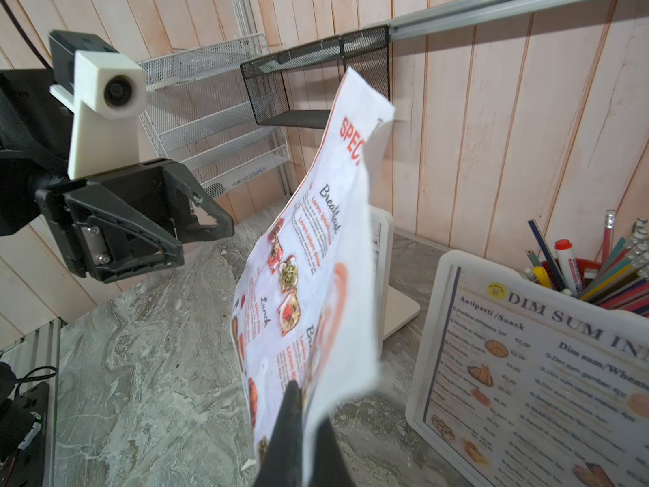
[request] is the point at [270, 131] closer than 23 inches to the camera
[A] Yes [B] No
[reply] [B]
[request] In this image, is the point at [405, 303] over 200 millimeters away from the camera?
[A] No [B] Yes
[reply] [B]
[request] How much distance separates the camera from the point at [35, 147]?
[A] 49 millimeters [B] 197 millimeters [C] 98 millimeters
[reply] [B]
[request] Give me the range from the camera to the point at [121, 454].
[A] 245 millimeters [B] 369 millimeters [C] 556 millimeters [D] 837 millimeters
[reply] [B]
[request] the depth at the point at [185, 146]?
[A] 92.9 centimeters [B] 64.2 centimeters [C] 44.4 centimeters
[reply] [B]
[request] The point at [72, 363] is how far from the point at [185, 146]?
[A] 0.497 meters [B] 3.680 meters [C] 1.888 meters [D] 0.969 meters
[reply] [A]
